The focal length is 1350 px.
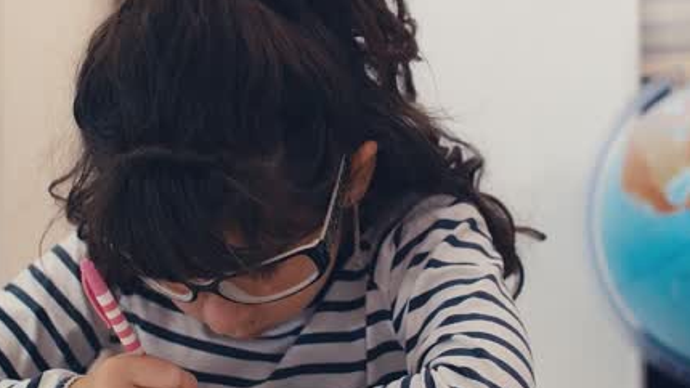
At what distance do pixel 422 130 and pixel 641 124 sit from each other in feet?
4.46

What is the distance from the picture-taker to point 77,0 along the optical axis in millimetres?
2063

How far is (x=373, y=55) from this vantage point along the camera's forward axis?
793mm

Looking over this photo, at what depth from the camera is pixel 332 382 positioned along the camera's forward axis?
855 mm

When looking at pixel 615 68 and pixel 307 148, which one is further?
pixel 615 68

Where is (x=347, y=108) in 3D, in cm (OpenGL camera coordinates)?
(0, 5, -73)

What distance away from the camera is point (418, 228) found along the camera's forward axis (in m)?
0.82

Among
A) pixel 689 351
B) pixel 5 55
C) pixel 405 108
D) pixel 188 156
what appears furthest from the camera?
pixel 689 351

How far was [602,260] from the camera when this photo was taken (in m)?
2.18

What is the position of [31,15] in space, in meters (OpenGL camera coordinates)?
(-0.43, 0.25, -1.85)

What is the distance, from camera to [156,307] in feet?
2.86

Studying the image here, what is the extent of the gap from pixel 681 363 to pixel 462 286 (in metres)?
1.48

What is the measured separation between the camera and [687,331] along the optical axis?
6.81 feet

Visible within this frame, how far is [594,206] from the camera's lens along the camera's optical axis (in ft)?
7.17

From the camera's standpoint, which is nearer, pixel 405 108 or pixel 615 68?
pixel 405 108

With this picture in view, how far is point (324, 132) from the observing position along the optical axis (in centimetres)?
72

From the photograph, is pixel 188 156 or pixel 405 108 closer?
pixel 188 156

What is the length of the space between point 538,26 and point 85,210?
166cm

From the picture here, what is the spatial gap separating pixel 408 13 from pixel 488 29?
144cm

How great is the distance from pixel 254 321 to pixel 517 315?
16 cm

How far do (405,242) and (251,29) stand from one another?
0.62 feet

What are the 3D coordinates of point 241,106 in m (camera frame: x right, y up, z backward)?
(-0.05, 0.04, -0.68)

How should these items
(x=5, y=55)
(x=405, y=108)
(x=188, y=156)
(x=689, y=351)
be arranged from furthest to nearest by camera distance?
(x=689, y=351), (x=5, y=55), (x=405, y=108), (x=188, y=156)
